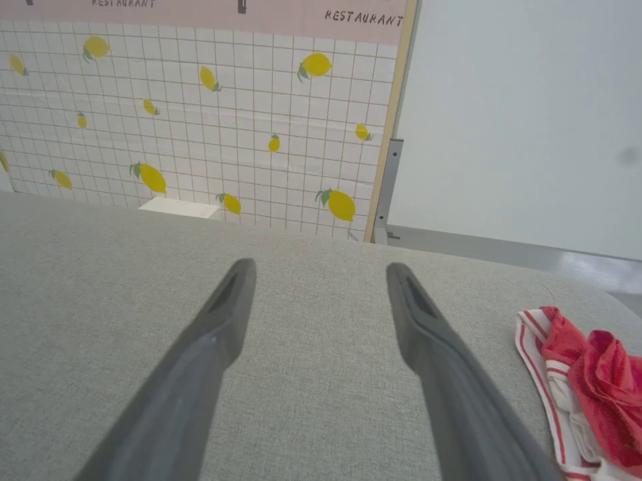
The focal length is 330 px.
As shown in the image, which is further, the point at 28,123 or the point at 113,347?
the point at 28,123

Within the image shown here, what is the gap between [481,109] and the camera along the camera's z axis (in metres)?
0.966

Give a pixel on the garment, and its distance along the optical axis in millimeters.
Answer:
(623, 401), 227 millimeters

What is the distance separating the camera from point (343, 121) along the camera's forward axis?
86.5cm

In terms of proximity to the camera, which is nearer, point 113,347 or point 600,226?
point 113,347

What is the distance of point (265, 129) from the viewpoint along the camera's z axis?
2.951 feet

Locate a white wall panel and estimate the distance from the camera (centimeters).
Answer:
(563,120), 95.1 centimeters

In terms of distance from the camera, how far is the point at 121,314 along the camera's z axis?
0.291 meters

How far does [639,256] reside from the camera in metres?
1.127

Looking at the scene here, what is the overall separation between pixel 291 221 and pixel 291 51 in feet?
1.528

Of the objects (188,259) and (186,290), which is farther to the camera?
(188,259)

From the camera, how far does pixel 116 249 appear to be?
382 mm

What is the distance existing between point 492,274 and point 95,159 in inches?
45.04

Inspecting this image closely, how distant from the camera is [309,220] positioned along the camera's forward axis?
1.018 meters

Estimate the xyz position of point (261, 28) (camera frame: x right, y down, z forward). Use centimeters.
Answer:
(-14.2, -51.4, 78.2)

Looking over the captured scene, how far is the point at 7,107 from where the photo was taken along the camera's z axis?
3.137 feet

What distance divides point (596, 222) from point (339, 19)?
3.385 feet

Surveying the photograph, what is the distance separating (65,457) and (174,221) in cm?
32.4

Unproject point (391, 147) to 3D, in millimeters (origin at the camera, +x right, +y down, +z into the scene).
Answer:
(219, -287, 1027)
